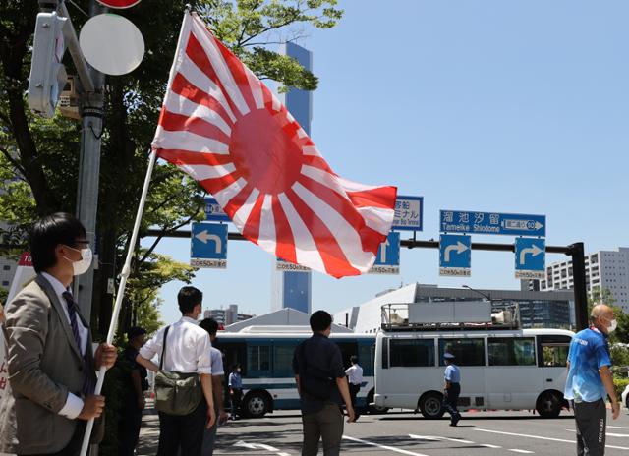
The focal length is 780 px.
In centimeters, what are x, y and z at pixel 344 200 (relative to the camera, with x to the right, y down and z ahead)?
(25, -23, 648)

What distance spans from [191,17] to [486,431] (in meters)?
12.8

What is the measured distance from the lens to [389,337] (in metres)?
26.8

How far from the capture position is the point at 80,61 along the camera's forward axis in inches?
297

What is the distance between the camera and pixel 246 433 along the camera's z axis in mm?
18031

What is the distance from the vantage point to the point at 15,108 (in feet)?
41.4

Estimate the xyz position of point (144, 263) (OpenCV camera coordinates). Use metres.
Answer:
(-6.56, 1.39, 30.08)

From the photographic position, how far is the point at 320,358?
7.17 metres

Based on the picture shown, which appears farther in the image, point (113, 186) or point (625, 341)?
point (625, 341)

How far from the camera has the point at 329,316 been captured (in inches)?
289

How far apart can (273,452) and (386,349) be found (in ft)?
47.6

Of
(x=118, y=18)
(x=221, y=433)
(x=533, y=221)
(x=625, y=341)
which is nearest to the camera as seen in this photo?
(x=118, y=18)

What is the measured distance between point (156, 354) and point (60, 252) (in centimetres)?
312

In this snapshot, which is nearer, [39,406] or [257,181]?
[39,406]

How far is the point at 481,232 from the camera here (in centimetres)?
2542

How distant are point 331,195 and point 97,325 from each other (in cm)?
773

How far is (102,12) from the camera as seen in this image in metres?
7.95

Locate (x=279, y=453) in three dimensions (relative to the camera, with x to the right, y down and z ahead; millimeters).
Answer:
(-557, 3599, 12406)

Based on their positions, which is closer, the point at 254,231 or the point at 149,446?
the point at 254,231

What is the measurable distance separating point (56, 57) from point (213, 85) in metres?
1.28

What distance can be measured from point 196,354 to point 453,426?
559 inches

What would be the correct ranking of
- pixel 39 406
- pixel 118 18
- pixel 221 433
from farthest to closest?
pixel 221 433
pixel 118 18
pixel 39 406

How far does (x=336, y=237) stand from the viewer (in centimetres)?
629
